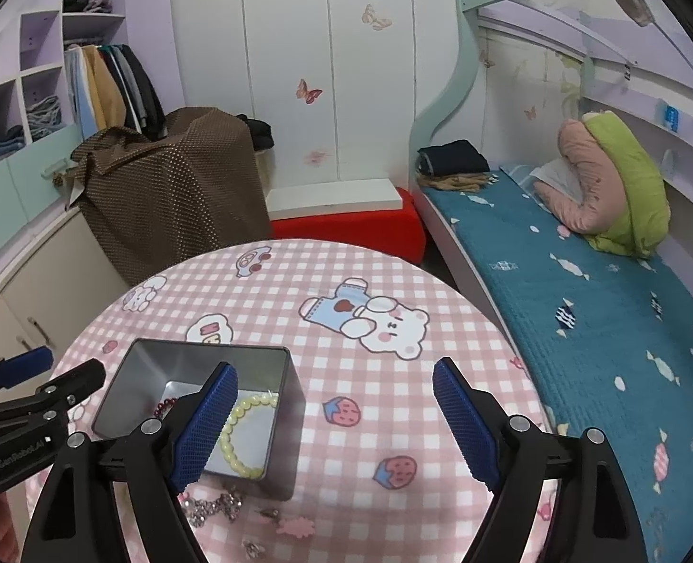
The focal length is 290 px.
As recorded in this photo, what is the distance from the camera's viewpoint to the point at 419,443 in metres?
0.195

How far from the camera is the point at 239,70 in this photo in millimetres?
1083

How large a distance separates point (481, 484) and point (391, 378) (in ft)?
0.400

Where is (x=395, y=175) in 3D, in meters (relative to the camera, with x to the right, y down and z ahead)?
(0.269, -0.577, 1.511)

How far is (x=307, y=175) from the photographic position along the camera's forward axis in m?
1.482

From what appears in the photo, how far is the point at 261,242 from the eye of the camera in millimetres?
431

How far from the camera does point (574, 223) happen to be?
0.940 meters

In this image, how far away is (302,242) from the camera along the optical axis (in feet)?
1.397

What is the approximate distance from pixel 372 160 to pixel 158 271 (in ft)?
3.774

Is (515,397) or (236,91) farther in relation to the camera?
(236,91)

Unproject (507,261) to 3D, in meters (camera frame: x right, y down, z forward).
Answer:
(0.512, -0.066, 0.832)

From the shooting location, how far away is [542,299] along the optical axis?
69.6cm

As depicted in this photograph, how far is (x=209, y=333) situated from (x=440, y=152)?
129.2cm

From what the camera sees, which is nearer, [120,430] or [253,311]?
[120,430]

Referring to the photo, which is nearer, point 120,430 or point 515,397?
point 120,430

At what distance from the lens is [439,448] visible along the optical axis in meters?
0.190

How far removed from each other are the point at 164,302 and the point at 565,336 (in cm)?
84.6
